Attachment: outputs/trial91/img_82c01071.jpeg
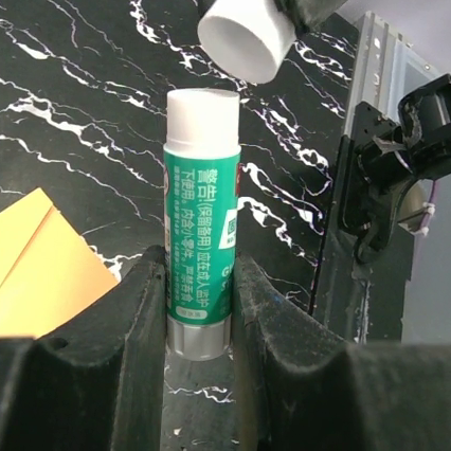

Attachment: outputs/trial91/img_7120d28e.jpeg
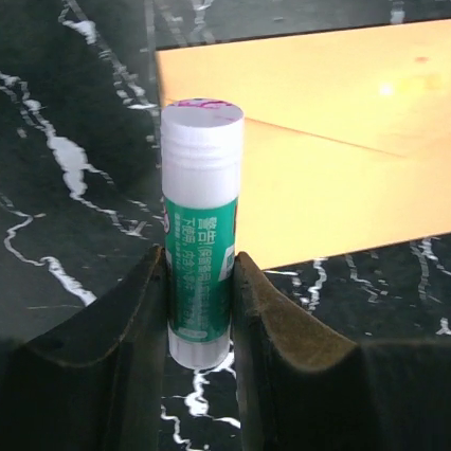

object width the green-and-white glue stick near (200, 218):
0.7 in
